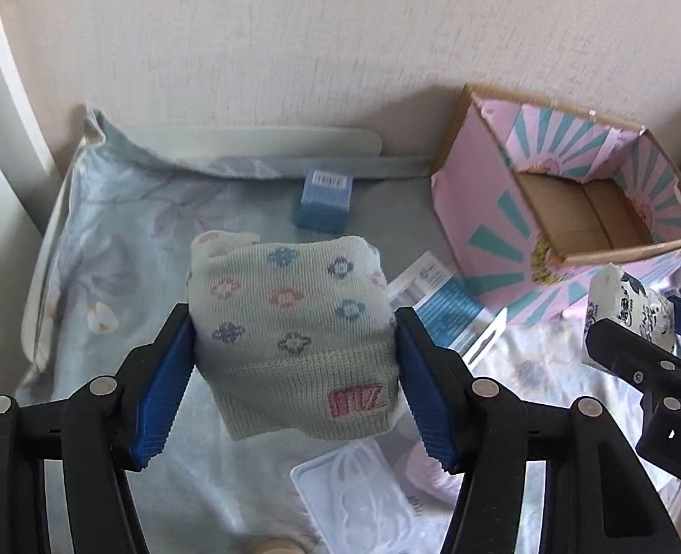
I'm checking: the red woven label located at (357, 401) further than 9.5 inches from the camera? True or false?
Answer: False
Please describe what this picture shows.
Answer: A black gripper with blue pads holds a pale knitted item with a flower pattern above a cloth-covered surface, where an open cardboard box and several small objects are also visible.
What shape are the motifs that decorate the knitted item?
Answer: Flower-shaped
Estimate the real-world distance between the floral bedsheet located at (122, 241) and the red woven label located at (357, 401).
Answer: Roughly 10.4 inches
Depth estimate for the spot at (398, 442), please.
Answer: Roughly 9.0 inches
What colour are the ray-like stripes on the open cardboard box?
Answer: Teal green
